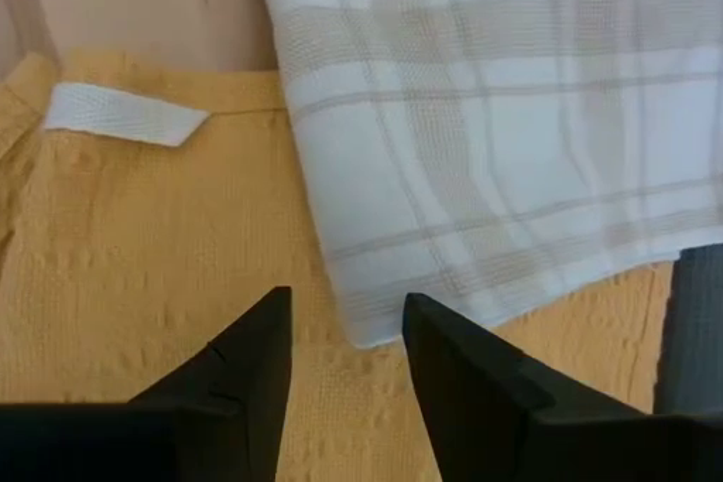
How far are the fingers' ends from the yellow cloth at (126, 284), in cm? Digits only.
6.3
